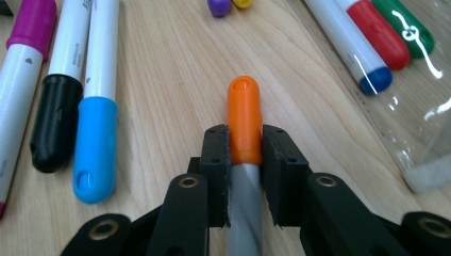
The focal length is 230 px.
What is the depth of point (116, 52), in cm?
13.1
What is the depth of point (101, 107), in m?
0.109
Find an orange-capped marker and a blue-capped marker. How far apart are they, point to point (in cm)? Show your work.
Orange-capped marker: pixel (245, 122), depth ~ 9.5 cm
Blue-capped marker: pixel (95, 162), depth ~ 9.8 cm
Difference in the image plane ~ 6.6 cm
Depth difference = 9.8 - 9.5 = 0.3 cm
Straight-line distance = sqrt(difference in the image plane**2 + depth difference**2) = sqrt(6.6**2 + 0.3**2) = 6.6 cm
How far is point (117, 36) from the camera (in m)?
0.144
